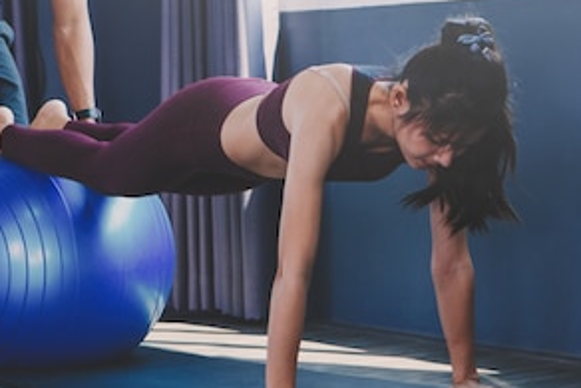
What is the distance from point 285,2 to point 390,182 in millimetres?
698

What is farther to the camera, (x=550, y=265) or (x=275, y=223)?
(x=275, y=223)

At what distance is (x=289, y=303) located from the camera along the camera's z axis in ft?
9.99

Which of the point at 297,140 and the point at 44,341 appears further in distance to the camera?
the point at 44,341

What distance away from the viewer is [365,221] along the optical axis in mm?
4648

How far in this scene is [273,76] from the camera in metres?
4.90

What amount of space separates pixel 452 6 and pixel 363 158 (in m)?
1.17

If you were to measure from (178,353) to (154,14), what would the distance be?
1.53m

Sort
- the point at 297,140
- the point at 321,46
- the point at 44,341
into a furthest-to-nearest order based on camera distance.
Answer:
the point at 321,46
the point at 44,341
the point at 297,140

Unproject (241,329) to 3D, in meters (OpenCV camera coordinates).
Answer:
(-0.14, 0.39, 4.75)

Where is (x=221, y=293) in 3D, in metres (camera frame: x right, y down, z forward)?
(-0.21, 0.30, 4.95)

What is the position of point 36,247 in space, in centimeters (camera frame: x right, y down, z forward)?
(-56, 12, 363)

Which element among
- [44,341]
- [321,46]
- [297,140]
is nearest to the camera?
[297,140]

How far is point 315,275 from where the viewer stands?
15.9ft

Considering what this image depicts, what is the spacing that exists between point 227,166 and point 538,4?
39.8 inches

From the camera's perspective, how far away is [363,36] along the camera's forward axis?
4.59m

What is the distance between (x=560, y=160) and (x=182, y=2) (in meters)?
1.51

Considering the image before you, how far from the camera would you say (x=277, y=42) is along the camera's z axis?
193 inches

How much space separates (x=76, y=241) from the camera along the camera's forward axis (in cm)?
367

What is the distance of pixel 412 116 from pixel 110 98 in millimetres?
2660

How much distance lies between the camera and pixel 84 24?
426 cm

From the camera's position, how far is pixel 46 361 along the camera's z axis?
3899 mm

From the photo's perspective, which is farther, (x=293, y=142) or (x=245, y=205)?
(x=245, y=205)
